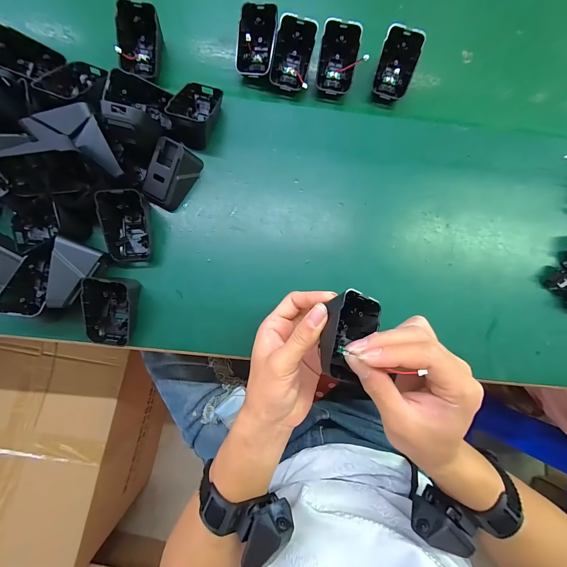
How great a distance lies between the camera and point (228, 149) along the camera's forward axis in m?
0.321

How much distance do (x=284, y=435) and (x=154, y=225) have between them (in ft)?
0.834

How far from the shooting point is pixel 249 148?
0.323 m

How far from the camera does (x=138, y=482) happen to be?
814 millimetres

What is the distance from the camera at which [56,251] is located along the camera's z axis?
0.251 metres

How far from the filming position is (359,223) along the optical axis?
322mm

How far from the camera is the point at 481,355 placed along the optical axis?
12.15 inches

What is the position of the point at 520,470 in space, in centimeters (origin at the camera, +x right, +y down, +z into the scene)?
(86.9, 68.5, 101.7)

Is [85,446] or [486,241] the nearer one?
[486,241]

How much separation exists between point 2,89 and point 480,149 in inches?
20.36

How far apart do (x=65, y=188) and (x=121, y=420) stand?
54.1 cm

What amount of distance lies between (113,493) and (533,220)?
3.167ft

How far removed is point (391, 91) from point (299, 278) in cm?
26.2

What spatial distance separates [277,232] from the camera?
0.311 m

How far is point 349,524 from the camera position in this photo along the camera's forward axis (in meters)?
0.279

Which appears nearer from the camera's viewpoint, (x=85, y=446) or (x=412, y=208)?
(x=412, y=208)

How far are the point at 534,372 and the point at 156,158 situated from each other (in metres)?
0.466

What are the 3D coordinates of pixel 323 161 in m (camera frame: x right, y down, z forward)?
(0.047, -0.142, 0.323)

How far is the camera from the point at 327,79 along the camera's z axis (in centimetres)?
33.6

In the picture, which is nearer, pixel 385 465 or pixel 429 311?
pixel 429 311

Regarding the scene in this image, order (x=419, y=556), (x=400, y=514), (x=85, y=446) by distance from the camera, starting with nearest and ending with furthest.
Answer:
(x=419, y=556) < (x=400, y=514) < (x=85, y=446)

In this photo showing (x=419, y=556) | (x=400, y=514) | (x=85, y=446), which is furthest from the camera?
(x=85, y=446)

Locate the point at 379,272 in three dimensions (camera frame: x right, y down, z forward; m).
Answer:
(0.110, -0.012, 0.318)
